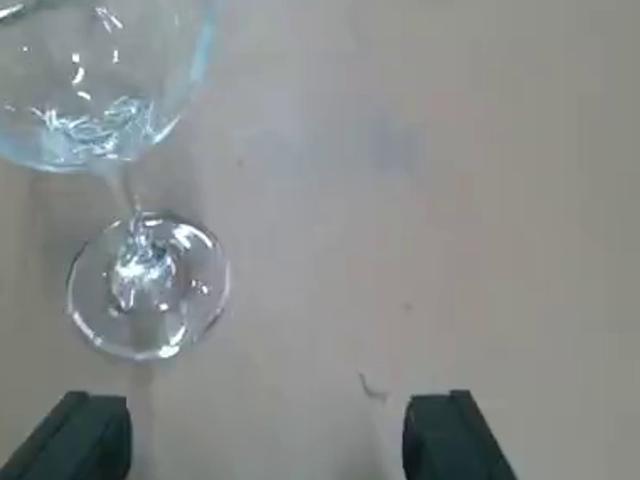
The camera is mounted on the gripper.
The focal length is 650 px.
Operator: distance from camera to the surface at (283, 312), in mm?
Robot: Approximately 275 millimetres.
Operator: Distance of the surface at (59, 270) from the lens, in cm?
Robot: Approximately 28.0 centimetres.
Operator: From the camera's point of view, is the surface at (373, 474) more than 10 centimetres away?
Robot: Yes.
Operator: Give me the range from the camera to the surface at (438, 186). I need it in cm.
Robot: Approximately 31.6 centimetres.
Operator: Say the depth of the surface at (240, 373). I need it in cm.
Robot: Approximately 26.0 centimetres.
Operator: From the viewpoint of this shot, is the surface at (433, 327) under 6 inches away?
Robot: No.
